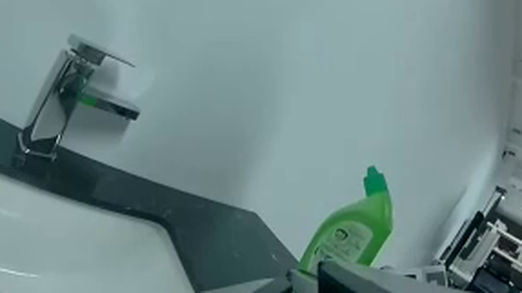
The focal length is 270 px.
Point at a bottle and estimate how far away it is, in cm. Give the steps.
Location: (355, 233)
Opposite edges: (334, 214), (377, 251)
Size in pixels = √((377 − 334)² + (251 − 214)²) = 57 px
Actual size ≈ 7.4 cm
Distance = focal length × actual size / size in pixels = 270 × 7.4 / 57 = 35.1 cm
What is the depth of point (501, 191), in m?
2.319
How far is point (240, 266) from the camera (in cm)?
40.9
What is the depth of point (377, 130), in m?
0.931
